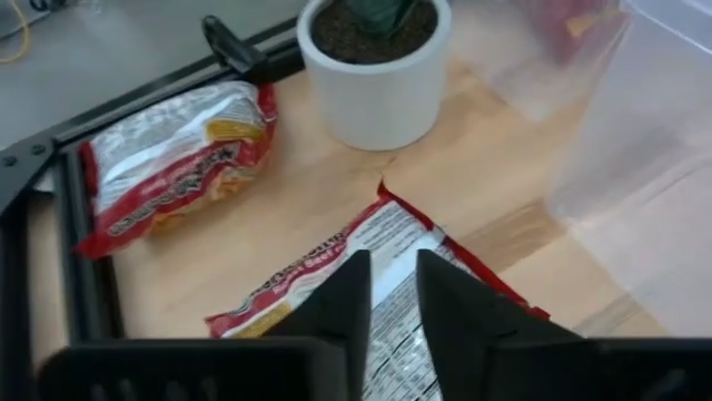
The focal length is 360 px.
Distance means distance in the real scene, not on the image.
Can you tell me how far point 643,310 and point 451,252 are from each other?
4.91 inches

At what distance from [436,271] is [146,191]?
0.22 m

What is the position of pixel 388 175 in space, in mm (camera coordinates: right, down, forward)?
(23, -22, 286)

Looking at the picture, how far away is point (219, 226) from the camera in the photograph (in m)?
0.27

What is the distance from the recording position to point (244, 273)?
0.807ft

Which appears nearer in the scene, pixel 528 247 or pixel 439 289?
pixel 439 289

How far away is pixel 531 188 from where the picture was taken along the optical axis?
0.28 metres

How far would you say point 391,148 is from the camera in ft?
0.97

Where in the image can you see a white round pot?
[378, 67]

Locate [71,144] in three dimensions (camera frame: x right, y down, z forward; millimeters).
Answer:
(-242, -49, 299)

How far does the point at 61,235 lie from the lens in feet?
0.82

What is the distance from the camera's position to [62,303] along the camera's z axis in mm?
239

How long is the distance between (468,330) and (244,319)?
0.617 ft

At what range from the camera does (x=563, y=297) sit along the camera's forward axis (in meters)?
0.23

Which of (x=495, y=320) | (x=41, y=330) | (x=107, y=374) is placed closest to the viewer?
(x=107, y=374)

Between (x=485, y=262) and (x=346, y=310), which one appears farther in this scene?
(x=485, y=262)

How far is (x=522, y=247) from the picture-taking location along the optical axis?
25.3 centimetres

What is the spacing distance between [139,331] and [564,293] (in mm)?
277
